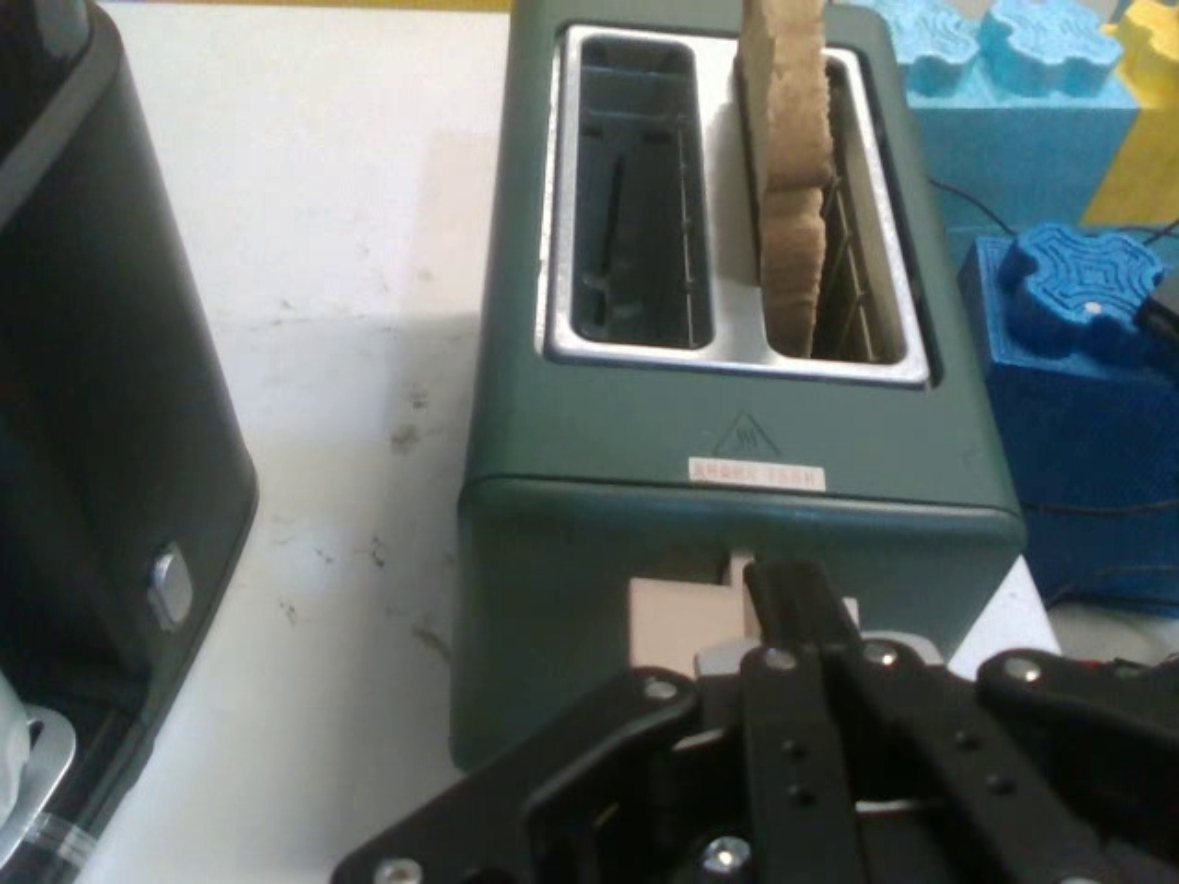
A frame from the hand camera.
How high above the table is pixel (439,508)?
About 0.0 inches.
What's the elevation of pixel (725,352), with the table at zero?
About 6.2 inches.
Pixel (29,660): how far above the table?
About 1.4 inches.
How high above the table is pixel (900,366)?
About 6.2 inches.
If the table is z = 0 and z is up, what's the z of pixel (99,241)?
About 6.1 inches.
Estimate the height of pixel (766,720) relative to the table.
About 9.2 inches.
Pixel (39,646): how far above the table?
About 1.6 inches.
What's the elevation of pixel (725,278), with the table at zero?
About 6.2 inches.
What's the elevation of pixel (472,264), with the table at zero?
About 0.0 inches.
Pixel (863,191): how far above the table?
About 6.1 inches.
